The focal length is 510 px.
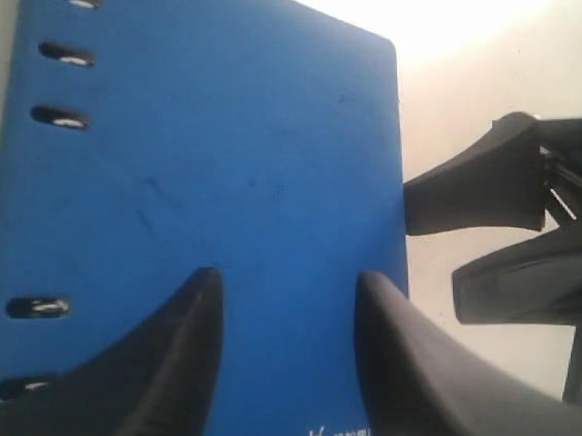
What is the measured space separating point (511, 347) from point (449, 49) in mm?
225

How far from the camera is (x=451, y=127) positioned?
1.188 feet

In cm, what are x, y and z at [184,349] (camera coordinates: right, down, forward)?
(-1.7, 2.1, 8.3)

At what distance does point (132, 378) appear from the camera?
0.071m

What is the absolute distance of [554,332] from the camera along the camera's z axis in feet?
1.437

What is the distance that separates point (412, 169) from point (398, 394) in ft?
0.784

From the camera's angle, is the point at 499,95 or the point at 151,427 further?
the point at 499,95

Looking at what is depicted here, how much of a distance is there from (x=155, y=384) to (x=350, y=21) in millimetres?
267

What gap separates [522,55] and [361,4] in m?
0.263

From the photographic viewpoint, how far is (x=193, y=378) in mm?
91

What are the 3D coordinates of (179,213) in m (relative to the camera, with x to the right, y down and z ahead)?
(-0.029, -0.001, 0.135)

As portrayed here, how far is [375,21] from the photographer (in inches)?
12.17

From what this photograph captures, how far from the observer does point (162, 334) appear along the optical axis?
86 millimetres

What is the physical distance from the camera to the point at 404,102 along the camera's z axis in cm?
32.0

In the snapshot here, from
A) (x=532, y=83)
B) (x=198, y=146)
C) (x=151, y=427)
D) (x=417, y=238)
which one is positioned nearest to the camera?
(x=151, y=427)

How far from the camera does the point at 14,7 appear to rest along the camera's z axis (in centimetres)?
16.8

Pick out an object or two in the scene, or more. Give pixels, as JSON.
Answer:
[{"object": "binder", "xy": [232, 125]}]

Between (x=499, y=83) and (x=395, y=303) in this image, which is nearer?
(x=395, y=303)
